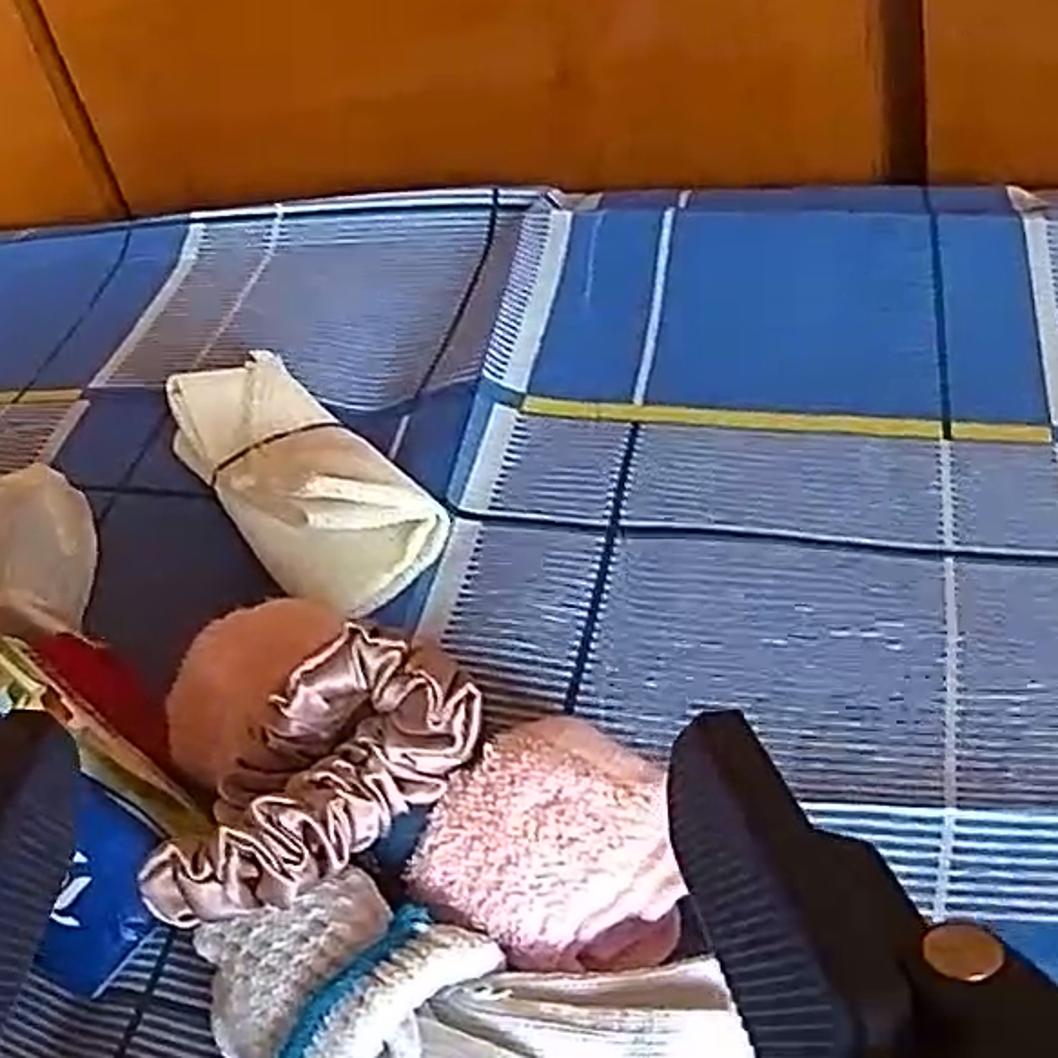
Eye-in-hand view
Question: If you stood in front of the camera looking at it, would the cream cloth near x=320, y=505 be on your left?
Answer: no

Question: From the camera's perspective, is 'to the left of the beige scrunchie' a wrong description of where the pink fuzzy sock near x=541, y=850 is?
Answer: yes

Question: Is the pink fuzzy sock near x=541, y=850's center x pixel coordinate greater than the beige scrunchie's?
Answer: yes

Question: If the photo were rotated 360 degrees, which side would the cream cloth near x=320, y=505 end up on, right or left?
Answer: left

